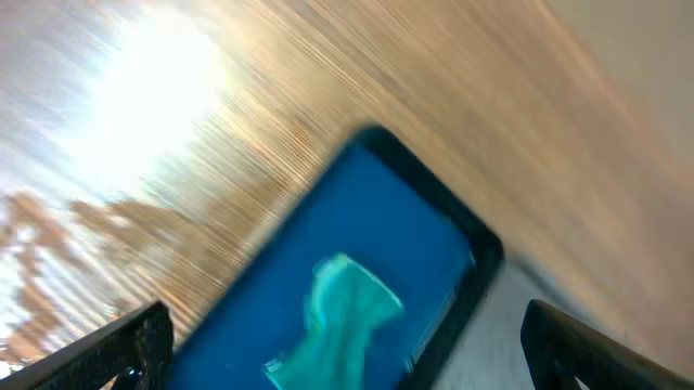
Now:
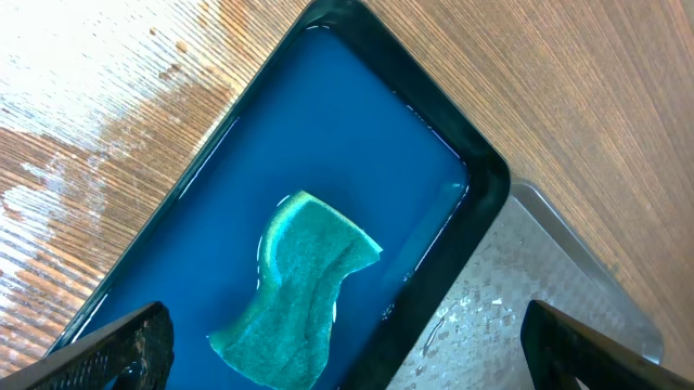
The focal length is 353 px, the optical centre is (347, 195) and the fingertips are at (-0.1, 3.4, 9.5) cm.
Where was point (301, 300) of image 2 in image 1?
[339, 339]
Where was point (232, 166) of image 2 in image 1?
[295, 237]
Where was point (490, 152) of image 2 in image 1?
[482, 227]
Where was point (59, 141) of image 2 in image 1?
[181, 214]
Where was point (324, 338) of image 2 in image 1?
[357, 375]
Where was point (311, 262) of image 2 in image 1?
[348, 308]
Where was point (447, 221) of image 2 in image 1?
[457, 286]
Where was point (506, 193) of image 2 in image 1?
[500, 257]
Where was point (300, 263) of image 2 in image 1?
[340, 308]
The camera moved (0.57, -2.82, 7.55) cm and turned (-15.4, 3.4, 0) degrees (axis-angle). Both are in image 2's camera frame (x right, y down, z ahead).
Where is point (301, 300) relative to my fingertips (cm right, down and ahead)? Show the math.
Same point in image 1: (339, 339)
Lens distortion: small
With the camera's turn undone = (339, 339) rotated by (15.4, -3.4, 0) degrees = (319, 237)
Parallax in y = 237 - 300 = -63 px
Pixels from centre = 237 - 195 = 42 px
Depth = (focal length * move down - pixels from centre * move ahead) / parallax = (353 * (-2.82) - 42 * 7.55) / (-63) = (-995.46 - 317.1) / (-63) = -1312.56 / (-63) = 20.8 cm
Right of the camera = (x - centre x) * depth / focal length = (301 - 347) * 20.8 / 353 = -2.7 cm
Down from the camera = (y - centre y) * depth / focal length = (300 - 195) * 20.8 / 353 = 6.2 cm
From the fingertips = (right, down, depth) - fingertips = (-2.7, 6.2, 20.8) - (-0.1, 3.4, 9.5) = (-2.6, 2.8, 11.3) cm
Between the fingers? no
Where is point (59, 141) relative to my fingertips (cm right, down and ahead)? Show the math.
Same point in image 1: (181, 214)
Lens distortion: small
With the camera's turn undone = (181, 214) rotated by (15.4, -3.4, 0) degrees = (150, 117)
Parallax in x = 150 - 59 = 91 px
Pixels from centre = 150 - 347 = -197 px
Depth = (focal length * move right - pixels from centre * move ahead) / parallax = (353 * 0.57 - (-197) * 7.55) / 91 = (201.21 - (-1487.35)) / 91 = 1688.56 / 91 = 18.6 cm
Right of the camera ≈ -15.4 cm
Down from the camera ≈ -2.9 cm
From the fingertips = (right, down, depth) - fingertips = (-15.4, -2.9, 18.6) - (-0.1, 3.4, 9.5) = (-15.3, -6.3, 9.1) cm
Between the fingers? no
